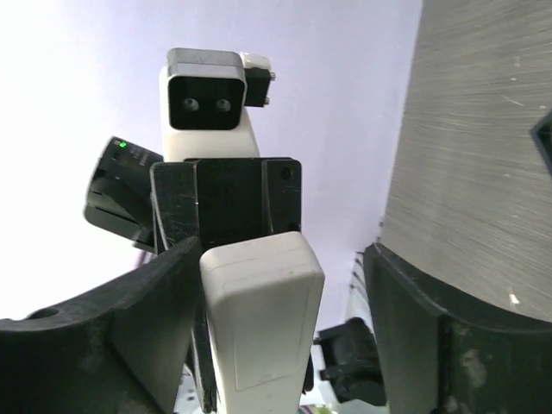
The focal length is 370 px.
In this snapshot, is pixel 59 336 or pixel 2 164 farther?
pixel 2 164

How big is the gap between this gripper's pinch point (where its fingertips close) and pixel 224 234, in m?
0.071

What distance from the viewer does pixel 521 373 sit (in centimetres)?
5.1

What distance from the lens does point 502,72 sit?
1.296 feet

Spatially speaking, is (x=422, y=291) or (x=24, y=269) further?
(x=24, y=269)

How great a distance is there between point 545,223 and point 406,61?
45.5 cm

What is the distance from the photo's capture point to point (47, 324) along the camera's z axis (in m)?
0.068

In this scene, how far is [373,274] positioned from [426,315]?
0.049 meters

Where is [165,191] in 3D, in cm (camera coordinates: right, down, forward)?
(-5.7, -0.8, 19.6)

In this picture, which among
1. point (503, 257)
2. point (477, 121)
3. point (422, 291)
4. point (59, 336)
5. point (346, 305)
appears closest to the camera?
point (59, 336)

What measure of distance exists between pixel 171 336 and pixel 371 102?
66.4cm

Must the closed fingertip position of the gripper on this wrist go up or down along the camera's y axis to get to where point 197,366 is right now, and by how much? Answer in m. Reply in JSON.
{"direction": "down", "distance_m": 0.055}

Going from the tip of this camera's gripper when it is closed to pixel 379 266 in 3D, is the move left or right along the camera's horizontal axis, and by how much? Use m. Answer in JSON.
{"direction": "right", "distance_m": 0.031}

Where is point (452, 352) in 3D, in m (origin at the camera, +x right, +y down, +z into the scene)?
(0.033, 0.027, 0.068)

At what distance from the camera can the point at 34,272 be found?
2.296ft

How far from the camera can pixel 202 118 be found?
220 mm

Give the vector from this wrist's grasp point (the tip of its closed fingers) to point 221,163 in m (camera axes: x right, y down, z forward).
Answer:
(-0.033, -0.042, 0.061)

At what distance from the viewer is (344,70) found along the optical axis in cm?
67.5

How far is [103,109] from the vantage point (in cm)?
64.3

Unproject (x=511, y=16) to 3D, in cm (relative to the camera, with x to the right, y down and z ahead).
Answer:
(25.3, -20.4, 38.7)

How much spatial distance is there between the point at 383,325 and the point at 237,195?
4.79 inches

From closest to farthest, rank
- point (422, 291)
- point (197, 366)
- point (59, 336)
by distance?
1. point (59, 336)
2. point (422, 291)
3. point (197, 366)

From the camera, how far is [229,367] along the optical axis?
0.434ft

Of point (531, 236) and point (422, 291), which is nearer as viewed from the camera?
point (422, 291)

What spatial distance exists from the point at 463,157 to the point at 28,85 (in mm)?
672

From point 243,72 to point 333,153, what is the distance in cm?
52.3

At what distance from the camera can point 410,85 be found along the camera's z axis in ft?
1.948
